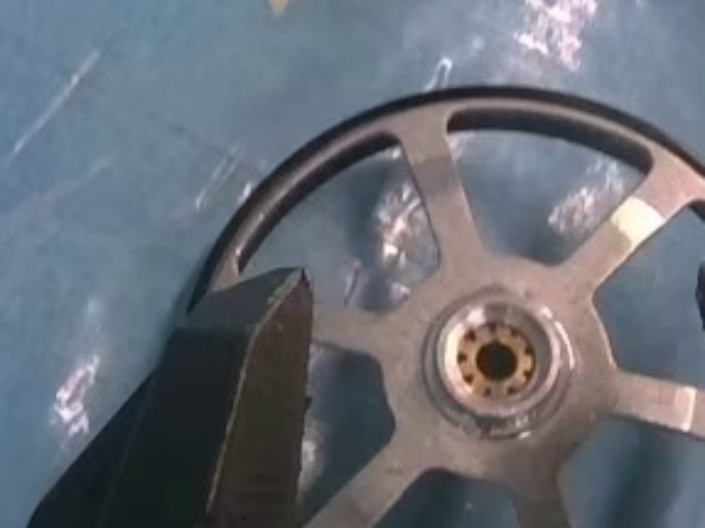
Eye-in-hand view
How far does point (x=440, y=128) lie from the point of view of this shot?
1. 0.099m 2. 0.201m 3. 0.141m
3
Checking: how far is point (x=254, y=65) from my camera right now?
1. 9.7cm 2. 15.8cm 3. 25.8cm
2
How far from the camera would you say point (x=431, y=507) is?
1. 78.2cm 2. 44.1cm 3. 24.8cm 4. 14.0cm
4
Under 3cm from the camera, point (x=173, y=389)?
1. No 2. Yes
1
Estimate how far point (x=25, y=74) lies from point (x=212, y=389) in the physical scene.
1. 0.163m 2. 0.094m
2
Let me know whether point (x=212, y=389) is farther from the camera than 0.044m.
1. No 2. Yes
2
